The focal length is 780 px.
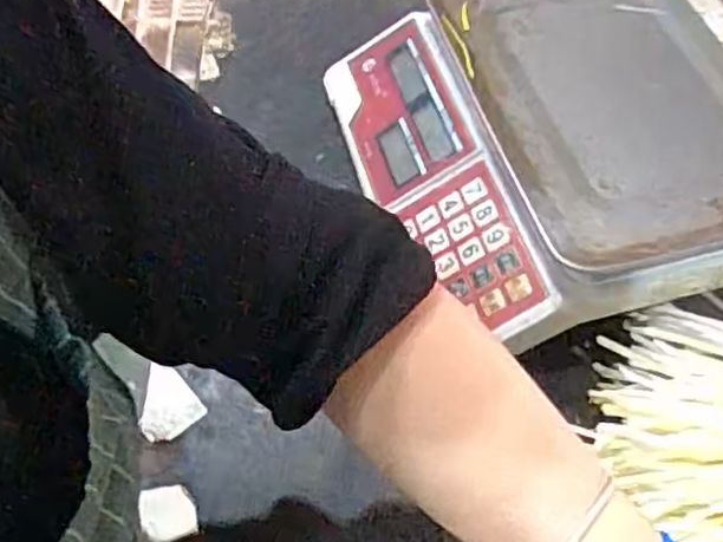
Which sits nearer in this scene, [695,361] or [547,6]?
[695,361]

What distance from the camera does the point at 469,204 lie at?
55.0cm

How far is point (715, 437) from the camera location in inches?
18.35

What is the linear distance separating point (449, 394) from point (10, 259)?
0.174 m

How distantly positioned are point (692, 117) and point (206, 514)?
431 mm

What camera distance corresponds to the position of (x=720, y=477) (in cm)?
45.2

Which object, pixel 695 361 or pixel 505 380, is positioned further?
pixel 695 361

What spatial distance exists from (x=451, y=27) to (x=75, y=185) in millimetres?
392

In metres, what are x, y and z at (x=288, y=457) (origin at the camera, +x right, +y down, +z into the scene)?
(-0.046, 0.120, 0.511)

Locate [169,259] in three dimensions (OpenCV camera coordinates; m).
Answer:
(-0.075, -0.005, 0.309)

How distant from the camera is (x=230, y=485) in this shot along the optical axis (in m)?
0.504

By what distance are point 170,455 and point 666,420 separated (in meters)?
0.316

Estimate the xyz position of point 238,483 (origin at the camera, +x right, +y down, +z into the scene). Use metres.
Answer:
(-0.077, 0.134, 0.504)

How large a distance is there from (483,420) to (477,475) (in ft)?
0.073

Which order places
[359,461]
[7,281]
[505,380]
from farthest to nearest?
[359,461] > [505,380] > [7,281]

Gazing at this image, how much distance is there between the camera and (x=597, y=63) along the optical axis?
583 millimetres

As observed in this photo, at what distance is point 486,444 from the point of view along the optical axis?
321mm

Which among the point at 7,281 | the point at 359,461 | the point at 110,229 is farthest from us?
the point at 359,461

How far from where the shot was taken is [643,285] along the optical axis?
0.499 meters

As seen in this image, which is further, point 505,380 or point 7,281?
point 505,380

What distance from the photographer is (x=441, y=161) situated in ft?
1.917

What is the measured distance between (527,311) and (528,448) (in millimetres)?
162

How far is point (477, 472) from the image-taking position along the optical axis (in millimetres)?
321
